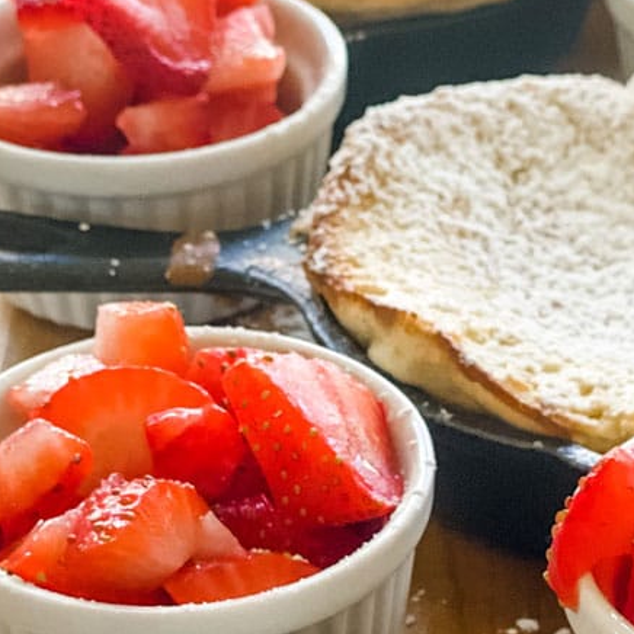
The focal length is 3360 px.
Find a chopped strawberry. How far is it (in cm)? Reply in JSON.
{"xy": [314, 435], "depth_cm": 55.1}
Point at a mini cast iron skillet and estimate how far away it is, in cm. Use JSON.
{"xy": [271, 272], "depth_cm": 62.8}
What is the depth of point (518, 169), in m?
0.653
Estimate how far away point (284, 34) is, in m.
0.702
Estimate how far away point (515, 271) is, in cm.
62.6
